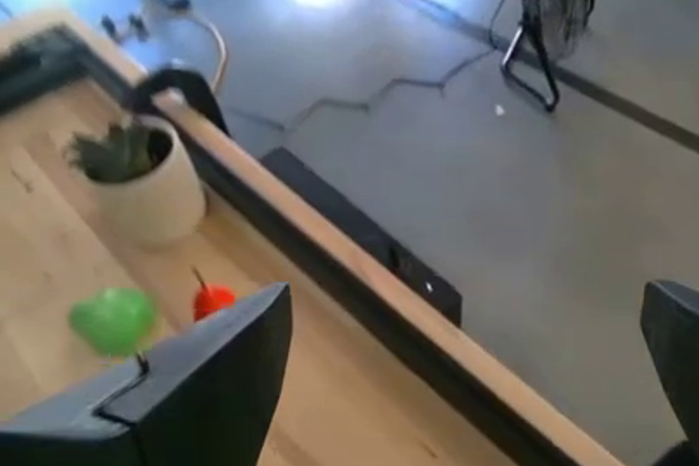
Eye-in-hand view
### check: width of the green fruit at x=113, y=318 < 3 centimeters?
No.

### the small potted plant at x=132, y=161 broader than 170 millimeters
No.

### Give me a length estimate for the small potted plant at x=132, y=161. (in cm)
9.9 centimeters.

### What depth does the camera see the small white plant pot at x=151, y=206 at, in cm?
42.0 centimeters.

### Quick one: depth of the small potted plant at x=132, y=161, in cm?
41.7 centimeters.

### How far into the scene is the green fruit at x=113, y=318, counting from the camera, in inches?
15.5 inches.

